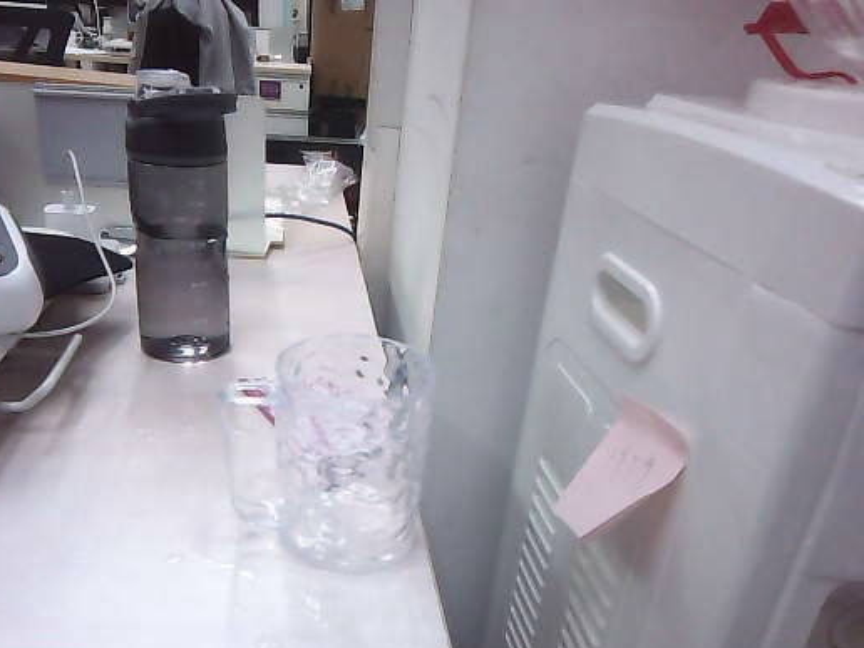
Query: For a 2in opening, is the dark bottle narrow enough?
Result: No
Query: Okay, the dark bottle versus the plastic mug: which one's closer to the camera?
Result: plastic mug
Query: Okay, and how long is the dark bottle (inches)? A rough figure will do. Number only.
Result: 8
Query: Give an estimate of the distance between the dark bottle @ (180, 220) and the plastic mug @ (345, 449). I need it in inches. A rough figure will do. Number only.
Result: 11
